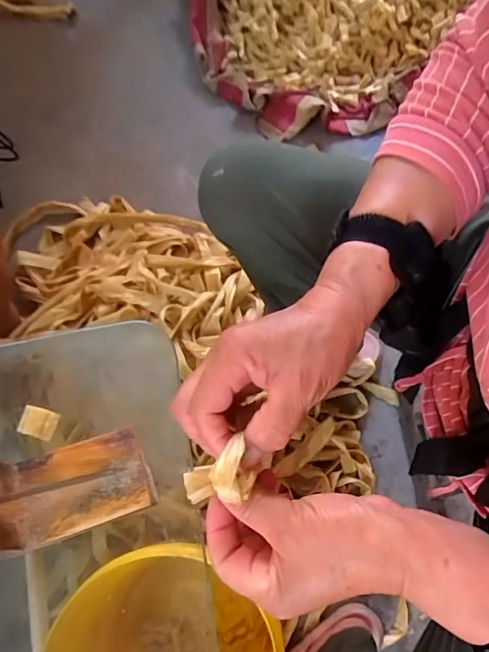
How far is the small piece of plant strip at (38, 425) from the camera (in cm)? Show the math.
Endpoints: (20, 416), (56, 429)
Real span ≈ 3.0 cm
Apparent span = √((56 − 20)² + (429 − 416)²) = 38 px
Focal length ≈ 490 px
Distance from the camera = focal length × real span ÷ apparent span = 490 × 3.0 ÷ 38 = 38.7 cm
